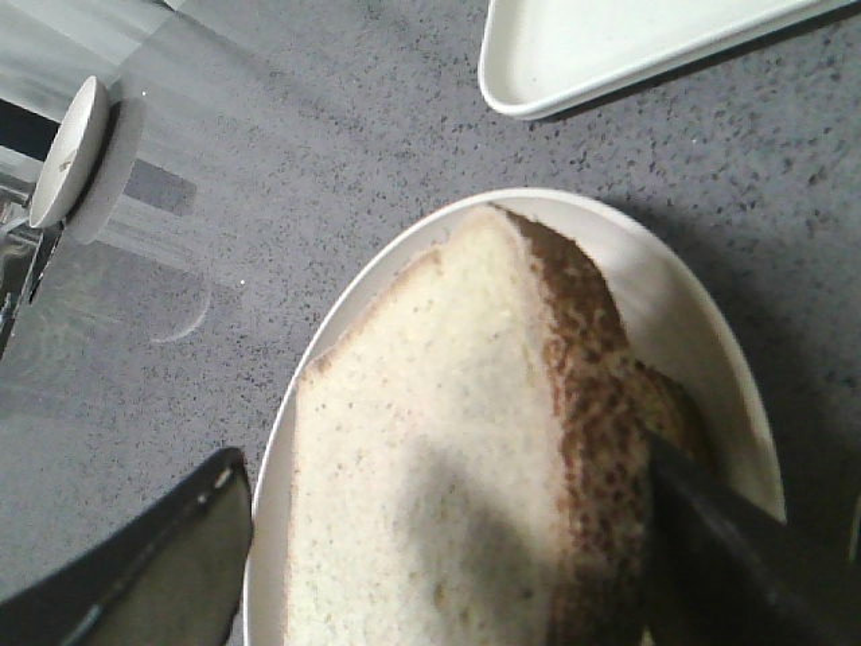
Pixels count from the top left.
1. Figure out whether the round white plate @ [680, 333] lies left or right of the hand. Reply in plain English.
Horizontally, the round white plate @ [680, 333] is offset from the gripper to the right.
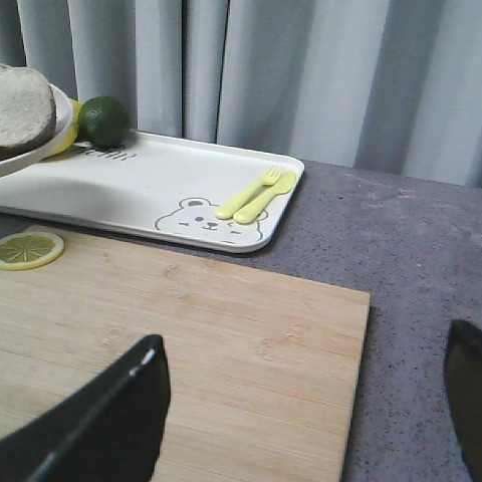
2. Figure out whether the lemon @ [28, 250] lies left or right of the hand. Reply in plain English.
Horizontally, the lemon @ [28, 250] is offset from the gripper to the left.
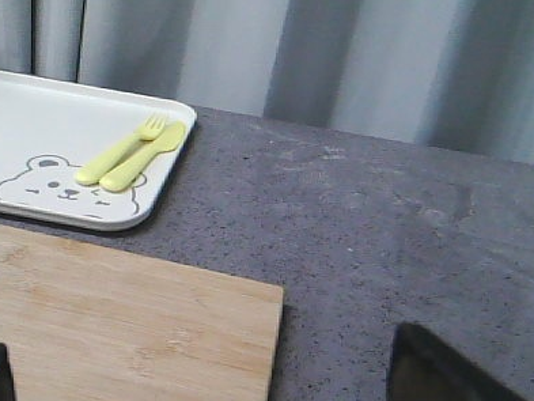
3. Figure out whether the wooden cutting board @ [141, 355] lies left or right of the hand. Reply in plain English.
Horizontally, the wooden cutting board @ [141, 355] is offset from the gripper to the left.
